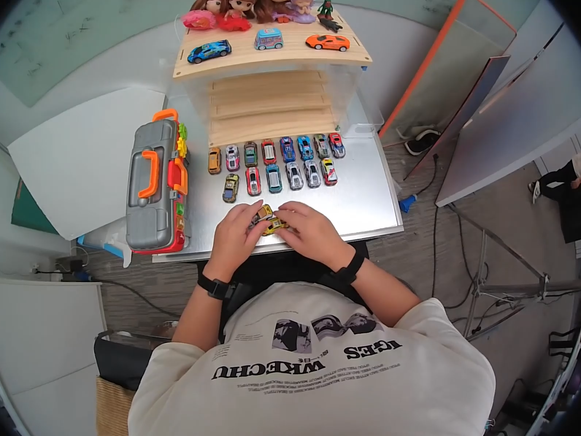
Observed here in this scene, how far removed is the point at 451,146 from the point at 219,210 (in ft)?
6.111

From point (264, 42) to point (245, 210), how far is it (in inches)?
11.96

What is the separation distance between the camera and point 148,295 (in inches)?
42.36

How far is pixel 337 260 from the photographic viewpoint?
1.300 feet

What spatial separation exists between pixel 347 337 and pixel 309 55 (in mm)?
412

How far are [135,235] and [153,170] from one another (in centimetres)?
12.0

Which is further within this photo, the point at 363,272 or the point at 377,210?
the point at 377,210

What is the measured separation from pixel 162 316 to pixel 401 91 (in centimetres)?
175.8

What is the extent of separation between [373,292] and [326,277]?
0.104 meters

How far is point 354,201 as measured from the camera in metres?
0.498

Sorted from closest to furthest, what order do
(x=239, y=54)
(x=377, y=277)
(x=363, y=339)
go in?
(x=363, y=339), (x=239, y=54), (x=377, y=277)

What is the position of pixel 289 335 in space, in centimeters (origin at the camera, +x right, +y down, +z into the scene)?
(0.0, 16.0, 27.6)

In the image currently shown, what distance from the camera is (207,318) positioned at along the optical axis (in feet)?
1.213

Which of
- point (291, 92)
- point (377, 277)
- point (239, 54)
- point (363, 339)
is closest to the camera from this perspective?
point (363, 339)

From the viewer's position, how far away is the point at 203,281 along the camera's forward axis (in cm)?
39.9

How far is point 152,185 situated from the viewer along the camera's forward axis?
337 millimetres

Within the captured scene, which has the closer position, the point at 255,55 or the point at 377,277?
the point at 255,55

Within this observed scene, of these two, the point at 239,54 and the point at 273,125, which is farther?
the point at 273,125

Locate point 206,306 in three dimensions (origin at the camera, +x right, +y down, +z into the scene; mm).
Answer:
(-156, 165, 376)

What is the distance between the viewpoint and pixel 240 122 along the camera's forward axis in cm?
51.7

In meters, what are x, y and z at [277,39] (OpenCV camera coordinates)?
(-0.018, -0.276, 0.265)

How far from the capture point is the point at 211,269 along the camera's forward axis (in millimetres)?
402

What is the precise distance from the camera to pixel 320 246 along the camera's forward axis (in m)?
0.390
